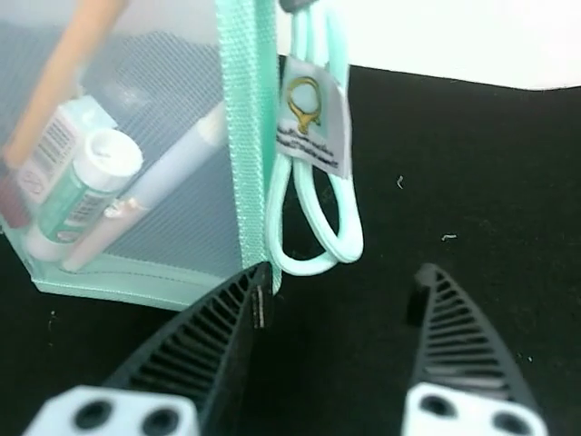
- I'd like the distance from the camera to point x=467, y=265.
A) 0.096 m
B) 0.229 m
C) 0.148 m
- B
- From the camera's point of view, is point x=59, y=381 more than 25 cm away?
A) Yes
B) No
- B
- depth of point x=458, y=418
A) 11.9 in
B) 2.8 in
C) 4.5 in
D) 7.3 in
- B
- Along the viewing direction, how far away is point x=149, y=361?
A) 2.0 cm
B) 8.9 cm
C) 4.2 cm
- B
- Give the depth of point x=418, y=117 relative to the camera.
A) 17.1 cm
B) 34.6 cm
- B
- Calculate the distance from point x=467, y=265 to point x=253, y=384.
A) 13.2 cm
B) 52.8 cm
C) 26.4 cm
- A
